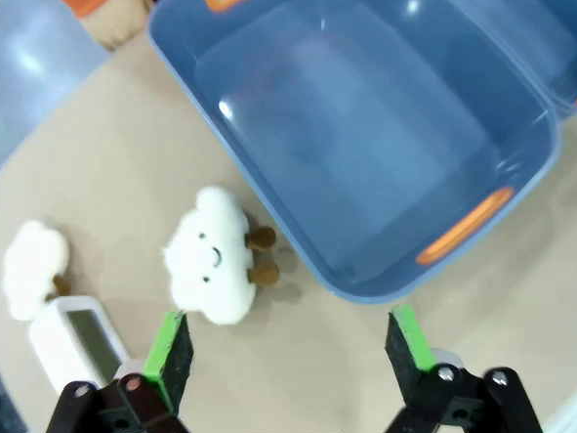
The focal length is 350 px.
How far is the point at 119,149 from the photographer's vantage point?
0.33 m

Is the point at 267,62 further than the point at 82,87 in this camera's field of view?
No

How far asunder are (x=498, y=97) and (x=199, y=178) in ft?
0.86

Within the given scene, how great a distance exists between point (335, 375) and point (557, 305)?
0.22 metres

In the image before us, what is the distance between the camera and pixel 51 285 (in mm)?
291

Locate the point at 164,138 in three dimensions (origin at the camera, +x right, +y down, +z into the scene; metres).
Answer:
(-0.119, -0.075, 0.321)

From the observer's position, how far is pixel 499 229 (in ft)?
0.90

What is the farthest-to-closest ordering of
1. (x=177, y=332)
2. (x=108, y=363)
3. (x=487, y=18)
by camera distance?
(x=487, y=18)
(x=108, y=363)
(x=177, y=332)

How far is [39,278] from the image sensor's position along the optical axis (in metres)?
0.28

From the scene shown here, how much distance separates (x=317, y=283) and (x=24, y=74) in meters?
2.28

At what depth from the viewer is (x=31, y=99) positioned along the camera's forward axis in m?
1.55

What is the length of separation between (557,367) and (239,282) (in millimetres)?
309

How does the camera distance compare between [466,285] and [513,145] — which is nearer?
[513,145]

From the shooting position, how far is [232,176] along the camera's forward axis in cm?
30.7

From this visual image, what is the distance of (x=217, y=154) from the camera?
312 millimetres

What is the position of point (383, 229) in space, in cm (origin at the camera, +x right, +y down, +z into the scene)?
(7.7, 1.0, 28.0)

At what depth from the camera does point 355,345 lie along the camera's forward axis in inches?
10.84

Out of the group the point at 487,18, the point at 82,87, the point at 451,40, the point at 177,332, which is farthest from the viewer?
the point at 82,87

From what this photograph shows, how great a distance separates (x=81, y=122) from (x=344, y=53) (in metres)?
0.29

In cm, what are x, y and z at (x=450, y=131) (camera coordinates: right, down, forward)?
(14.2, -7.5, 28.3)

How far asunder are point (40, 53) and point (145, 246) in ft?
7.02

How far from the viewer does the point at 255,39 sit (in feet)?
1.04

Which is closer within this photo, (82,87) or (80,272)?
(80,272)
